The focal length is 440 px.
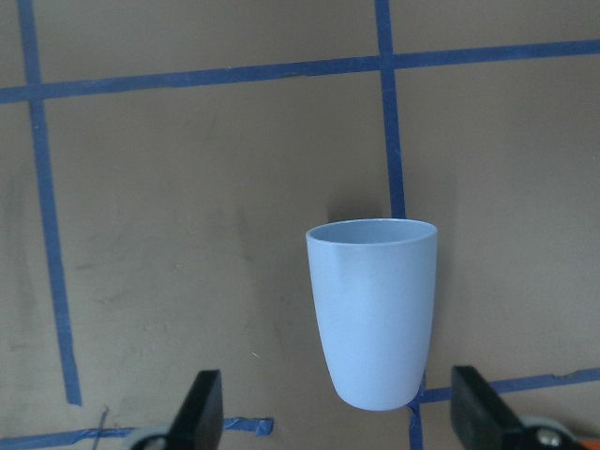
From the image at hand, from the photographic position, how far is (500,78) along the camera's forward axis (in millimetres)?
299

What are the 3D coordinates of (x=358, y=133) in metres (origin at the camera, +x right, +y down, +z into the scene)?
(0.039, -0.063, 0.298)

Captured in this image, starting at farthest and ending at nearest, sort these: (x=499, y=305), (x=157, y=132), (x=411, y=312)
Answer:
(x=499, y=305) > (x=157, y=132) > (x=411, y=312)

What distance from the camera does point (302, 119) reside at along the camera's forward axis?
0.968 ft

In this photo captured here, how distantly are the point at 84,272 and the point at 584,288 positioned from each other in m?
0.353

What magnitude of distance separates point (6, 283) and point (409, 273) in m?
0.266

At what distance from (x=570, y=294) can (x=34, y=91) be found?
1.302ft

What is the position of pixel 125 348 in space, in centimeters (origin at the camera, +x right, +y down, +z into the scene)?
(-12.2, 8.5, 30.2)

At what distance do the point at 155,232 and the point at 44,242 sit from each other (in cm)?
7.4

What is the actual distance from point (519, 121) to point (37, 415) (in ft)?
1.291

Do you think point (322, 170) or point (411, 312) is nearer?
point (411, 312)

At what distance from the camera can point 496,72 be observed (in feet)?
0.979

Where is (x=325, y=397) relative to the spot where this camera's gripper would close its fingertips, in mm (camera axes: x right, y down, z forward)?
(5, 64, 151)

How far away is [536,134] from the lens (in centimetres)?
30.3

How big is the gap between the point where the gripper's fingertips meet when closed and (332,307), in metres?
0.092

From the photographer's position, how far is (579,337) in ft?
1.038

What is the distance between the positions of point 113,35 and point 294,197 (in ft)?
0.524

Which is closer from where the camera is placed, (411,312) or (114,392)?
(411,312)

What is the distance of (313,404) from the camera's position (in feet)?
1.021

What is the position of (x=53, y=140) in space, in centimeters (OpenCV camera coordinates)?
(-16.4, -5.7, 28.9)

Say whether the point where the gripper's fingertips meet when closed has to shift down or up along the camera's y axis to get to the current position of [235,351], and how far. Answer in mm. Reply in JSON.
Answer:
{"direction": "down", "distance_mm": 30}

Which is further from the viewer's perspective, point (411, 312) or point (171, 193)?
point (171, 193)

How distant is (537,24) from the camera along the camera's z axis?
0.297 metres

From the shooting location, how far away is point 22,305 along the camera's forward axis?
0.296 metres

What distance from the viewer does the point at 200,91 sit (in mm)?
291

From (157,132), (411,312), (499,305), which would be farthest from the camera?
(499,305)

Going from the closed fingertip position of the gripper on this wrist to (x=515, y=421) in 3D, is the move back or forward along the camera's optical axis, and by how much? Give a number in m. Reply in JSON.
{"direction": "back", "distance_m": 0.048}
